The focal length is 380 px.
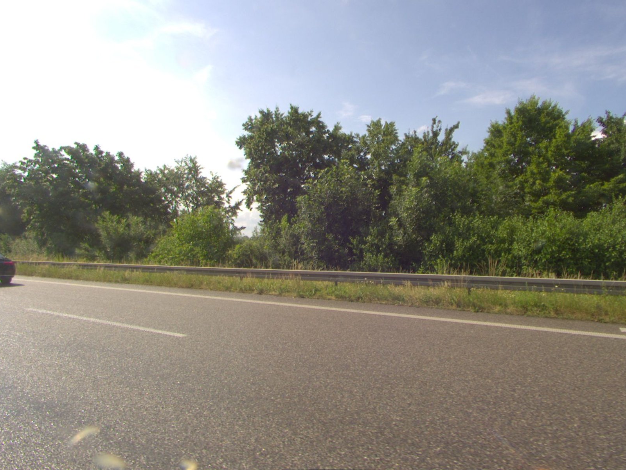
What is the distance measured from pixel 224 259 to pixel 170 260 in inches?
113

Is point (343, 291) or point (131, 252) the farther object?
point (131, 252)

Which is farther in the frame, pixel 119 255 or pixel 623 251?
pixel 119 255

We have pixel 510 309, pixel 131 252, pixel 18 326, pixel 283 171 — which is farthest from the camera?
pixel 131 252

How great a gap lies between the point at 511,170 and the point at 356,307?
13066 millimetres

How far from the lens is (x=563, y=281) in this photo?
1060cm

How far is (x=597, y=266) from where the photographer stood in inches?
402

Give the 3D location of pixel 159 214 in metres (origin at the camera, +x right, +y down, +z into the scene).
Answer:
(-12.85, -1.67, 32.75)

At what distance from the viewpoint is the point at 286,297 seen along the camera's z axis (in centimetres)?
1169

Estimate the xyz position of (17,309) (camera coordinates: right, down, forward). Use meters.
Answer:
(-7.14, 1.73, 9.59)

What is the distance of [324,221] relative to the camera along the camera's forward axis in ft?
52.5

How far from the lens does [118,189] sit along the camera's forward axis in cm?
3241

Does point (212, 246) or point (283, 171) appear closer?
point (212, 246)

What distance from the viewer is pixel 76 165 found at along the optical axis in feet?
97.9

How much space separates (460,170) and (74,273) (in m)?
18.9

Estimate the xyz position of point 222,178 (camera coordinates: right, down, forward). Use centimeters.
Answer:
(-842, -505, 3656)

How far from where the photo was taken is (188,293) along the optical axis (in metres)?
12.6

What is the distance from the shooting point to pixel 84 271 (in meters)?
19.3

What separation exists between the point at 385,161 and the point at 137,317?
14.6 meters

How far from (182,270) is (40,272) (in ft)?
36.1

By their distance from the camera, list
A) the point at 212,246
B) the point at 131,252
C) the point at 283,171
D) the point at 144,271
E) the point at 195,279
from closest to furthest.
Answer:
1. the point at 195,279
2. the point at 144,271
3. the point at 212,246
4. the point at 283,171
5. the point at 131,252

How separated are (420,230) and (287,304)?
5.98m

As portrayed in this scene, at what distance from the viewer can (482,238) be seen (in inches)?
487
